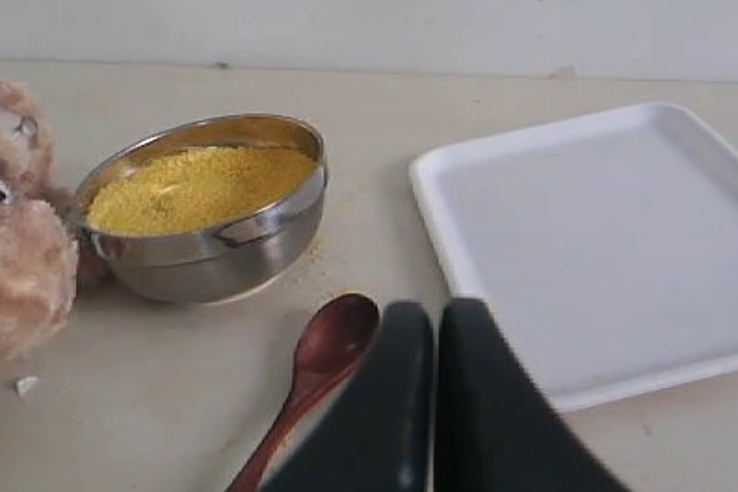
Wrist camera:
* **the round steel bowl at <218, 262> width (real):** 4.9 inches.
